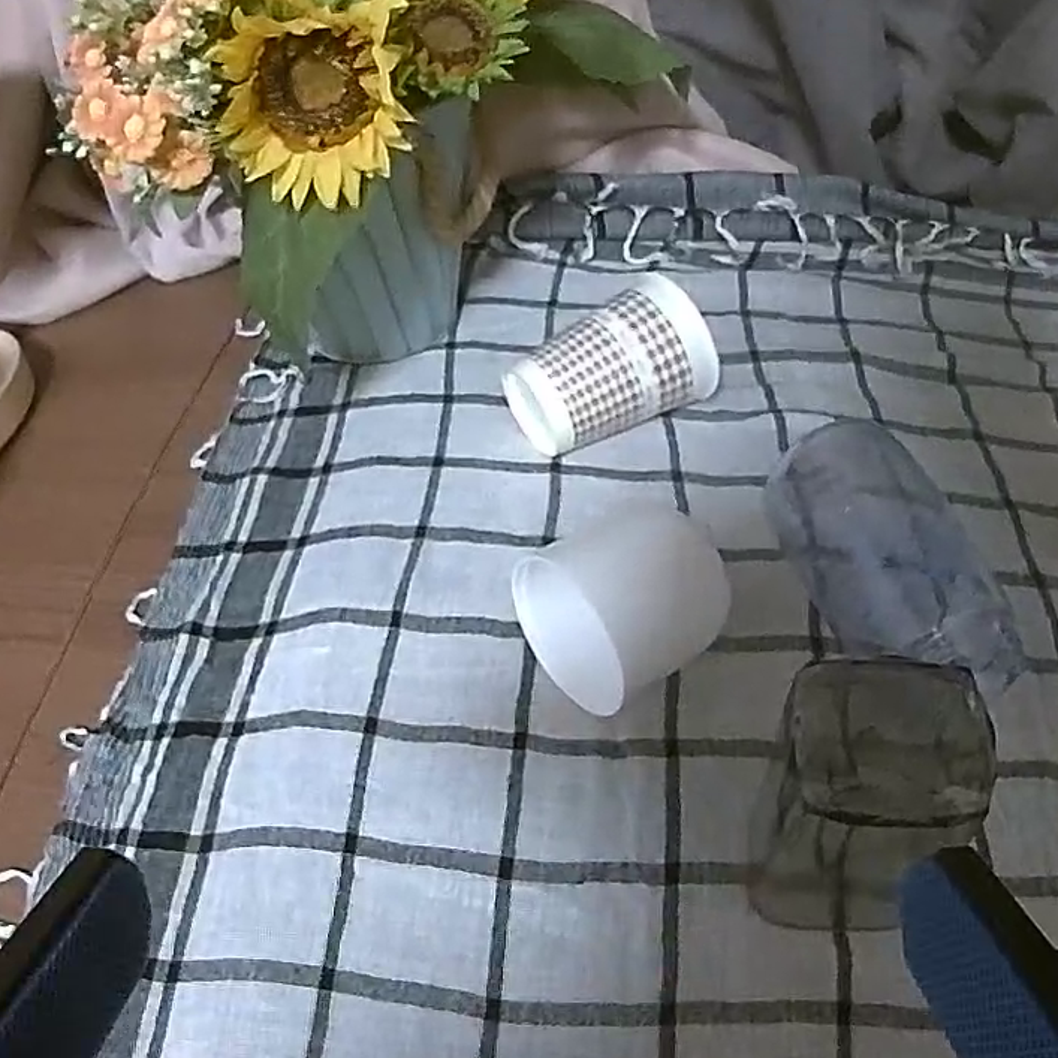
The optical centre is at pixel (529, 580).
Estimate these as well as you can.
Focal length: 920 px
Where is the plain white cup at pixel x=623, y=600 located with respect to the camera? Answer as x, y, z in cm, with axes x right, y down, z forward. (3.5, 0.2, 32.5)
